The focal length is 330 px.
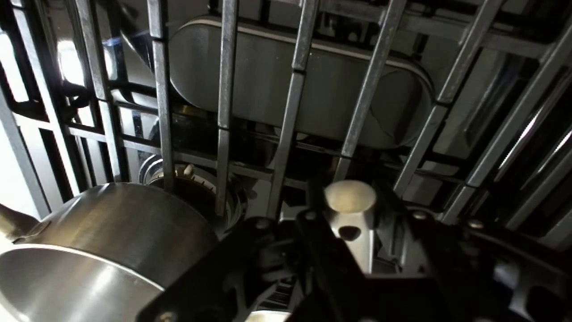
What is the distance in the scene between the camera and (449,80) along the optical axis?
0.698 ft

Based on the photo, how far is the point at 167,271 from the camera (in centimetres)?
25.0

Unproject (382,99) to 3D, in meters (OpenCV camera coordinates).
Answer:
(0.076, -0.052, 0.265)

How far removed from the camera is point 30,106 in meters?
0.306

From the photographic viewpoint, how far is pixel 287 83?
0.270 m

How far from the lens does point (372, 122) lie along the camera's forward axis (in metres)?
0.276

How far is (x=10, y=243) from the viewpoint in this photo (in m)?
0.254

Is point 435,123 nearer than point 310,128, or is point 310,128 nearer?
point 435,123

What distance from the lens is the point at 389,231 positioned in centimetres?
14.2

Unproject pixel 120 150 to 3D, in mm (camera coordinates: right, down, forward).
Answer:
(-154, -12, 302)

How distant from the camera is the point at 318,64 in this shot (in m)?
0.256

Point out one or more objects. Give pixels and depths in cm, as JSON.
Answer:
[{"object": "stove grates", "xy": [289, 112], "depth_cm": 24.8}, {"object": "metal handle", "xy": [350, 218], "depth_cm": 15.1}]

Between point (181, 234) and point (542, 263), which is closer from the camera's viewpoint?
point (542, 263)

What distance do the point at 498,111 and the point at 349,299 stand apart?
0.794ft

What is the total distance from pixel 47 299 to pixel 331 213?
32.2 centimetres

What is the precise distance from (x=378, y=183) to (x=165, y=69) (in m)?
0.179

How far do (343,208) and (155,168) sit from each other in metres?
0.275

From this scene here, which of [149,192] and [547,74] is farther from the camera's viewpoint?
[149,192]
